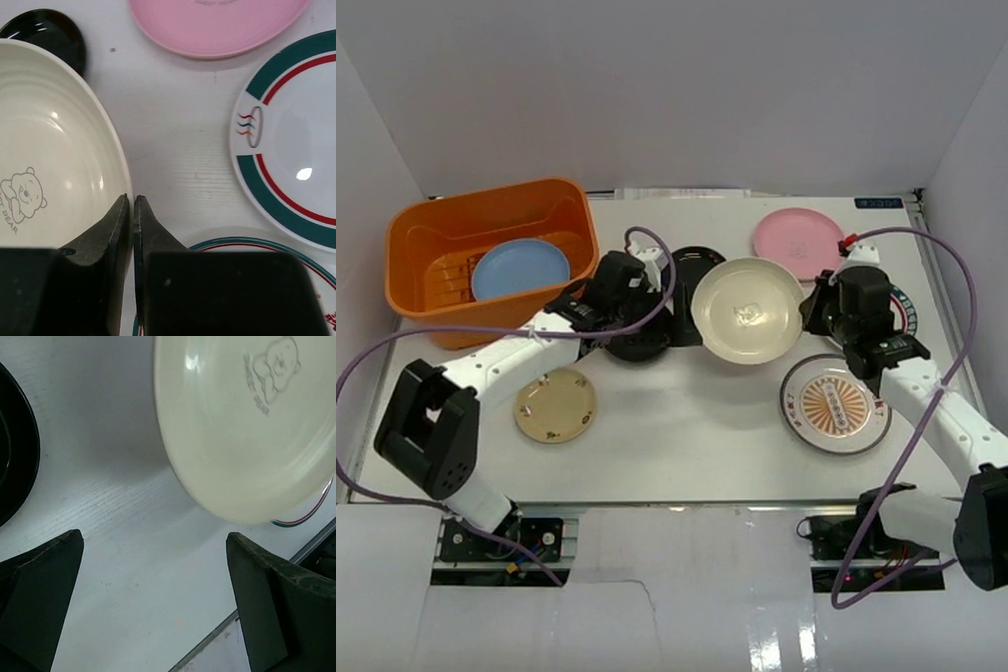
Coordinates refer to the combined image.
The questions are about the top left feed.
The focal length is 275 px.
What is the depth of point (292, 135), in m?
0.260
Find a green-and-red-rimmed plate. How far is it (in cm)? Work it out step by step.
Location: (312, 140)
Edge pixels: (299, 40), (299, 239)
Size in the image = 239 - 40 = 199 px
Physical size ≈ 18.2 cm
Depth = focal length × physical size / size in the image = 275 × 18.2 / 199 = 25.2 cm
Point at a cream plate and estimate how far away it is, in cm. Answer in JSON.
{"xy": [5, 140], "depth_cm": 19.3}
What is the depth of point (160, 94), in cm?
30.5
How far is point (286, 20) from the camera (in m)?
0.276
